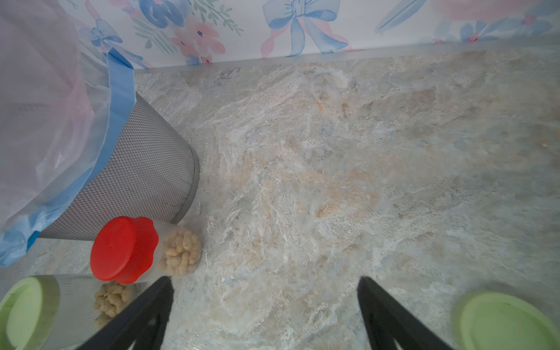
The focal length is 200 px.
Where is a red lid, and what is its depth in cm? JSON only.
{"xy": [127, 239], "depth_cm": 21.8}
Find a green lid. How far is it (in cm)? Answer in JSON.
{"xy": [496, 322], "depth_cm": 20.2}
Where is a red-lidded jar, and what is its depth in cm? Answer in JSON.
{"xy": [142, 249], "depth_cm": 22.2}
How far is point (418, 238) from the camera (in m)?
0.25
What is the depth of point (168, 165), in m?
0.30
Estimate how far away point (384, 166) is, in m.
0.29
